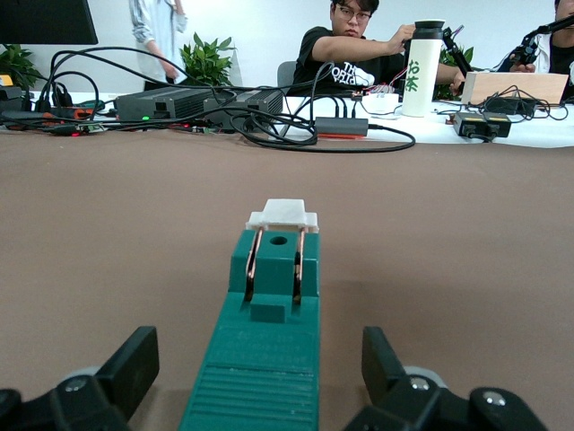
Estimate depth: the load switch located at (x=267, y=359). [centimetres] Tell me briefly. The camera sees the load switch located at (x=267, y=359) at a depth of 12.9 cm.
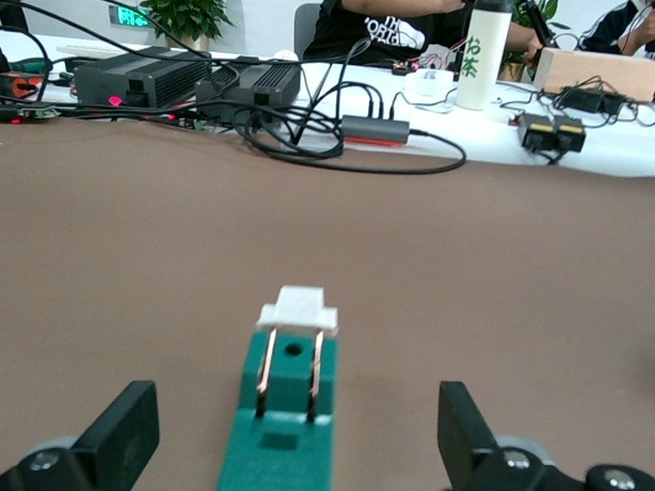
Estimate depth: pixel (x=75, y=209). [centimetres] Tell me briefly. The camera sees pixel (x=75, y=209) at a depth of 42.2 cm.
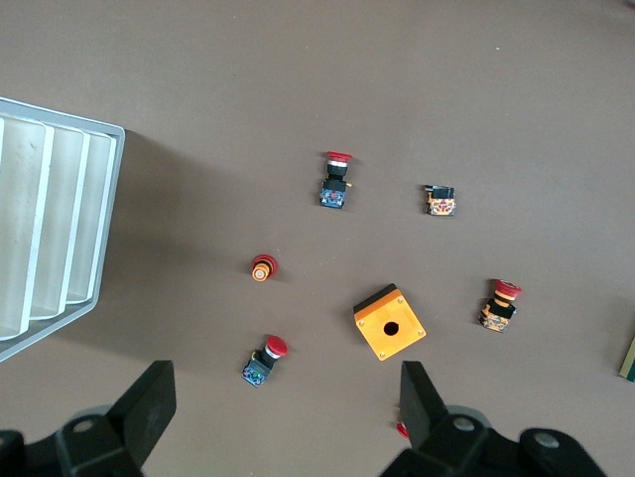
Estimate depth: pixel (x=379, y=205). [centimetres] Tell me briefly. The camera sees pixel (x=379, y=205) at a depth of 58.2 cm.
